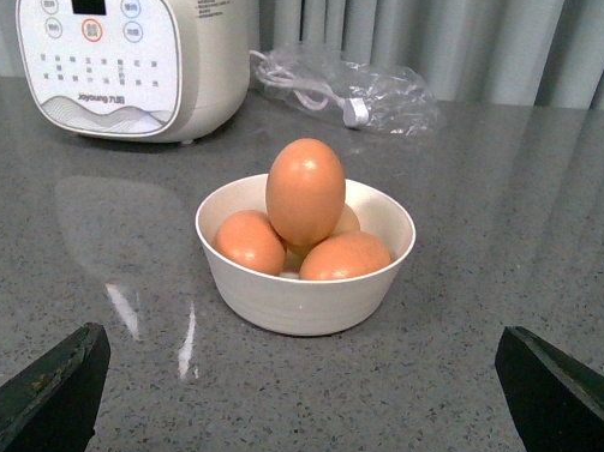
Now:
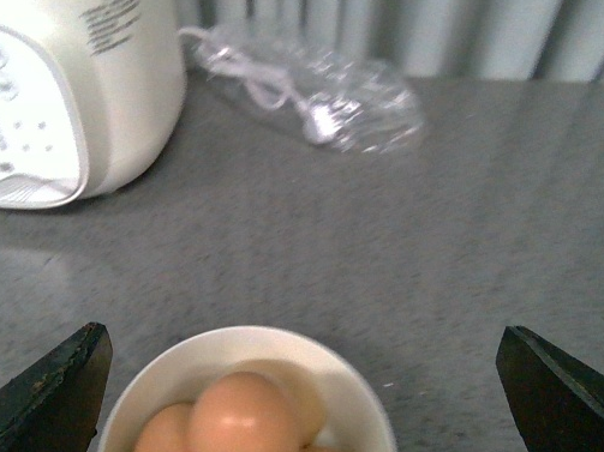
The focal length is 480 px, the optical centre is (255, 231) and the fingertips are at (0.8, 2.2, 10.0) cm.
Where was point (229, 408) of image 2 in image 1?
[296, 159]
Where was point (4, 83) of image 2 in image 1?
[135, 28]
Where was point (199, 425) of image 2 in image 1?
[272, 179]
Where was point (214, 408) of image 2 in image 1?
[284, 163]
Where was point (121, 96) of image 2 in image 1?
[209, 56]
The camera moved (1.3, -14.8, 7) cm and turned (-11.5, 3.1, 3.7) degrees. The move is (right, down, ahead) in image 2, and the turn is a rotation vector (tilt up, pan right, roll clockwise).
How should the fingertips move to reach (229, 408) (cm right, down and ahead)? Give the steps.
Match in image 1: (296, 159)
Lens distortion: small
Corrected for the turn = (296, 159) rotated by (11.5, -3.1, -3.7) degrees = (263, 55)
Parallax in y = 55 − 408 = -353 px
Pixels from centre = 55 − 231 = -176 px
Depth = (focal length × move down − pixels from centre × move ahead) ÷ parallax = (480 × (-14.8) − (-176) × 7) ÷ (-353) = (-7104 − (-1232)) ÷ (-353) = -5872 ÷ (-353) = 16.6 cm
Right of the camera = (x − centre x) × depth ÷ focal length = (229 − 255) × 16.6 ÷ 480 = -0.9 cm
Down from the camera = (y − centre y) × depth ÷ focal length = (408 − 231) × 16.6 ÷ 480 = 6.1 cm
From the fingertips = (right, down, depth) − fingertips = (-0.9, 6.1, 16.6) − (0.8, 2.2, 10.0) = (-1.7, 3.9, 6.6) cm
Is that point where the fingertips would close? no
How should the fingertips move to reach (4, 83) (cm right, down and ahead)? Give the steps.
Match in image 1: (135, 28)
Lens distortion: small
Corrected for the turn = (135, 28) rotated by (11.5, -3.1, -3.7) degrees = (73, -92)
Parallax in y = -92 − 83 = -175 px
Pixels from centre = -92 − 231 = -323 px
Depth = (focal length × move down − pixels from centre × move ahead) ÷ parallax = (480 × (-14.8) − (-323) × 7) ÷ (-175) = (-7104 − (-2261)) ÷ (-175) = -4843 ÷ (-175) = 27.7 cm
Right of the camera ≈ -14.7 cm
Down from the camera ≈ -8.7 cm
From the fingertips = (right, down, depth) − fingertips = (-14.7, -8.7, 27.7) − (0.8, 2.2, 10.0) = (-15.5, -10.9, 17.7) cm
Is that point where the fingertips would close? no
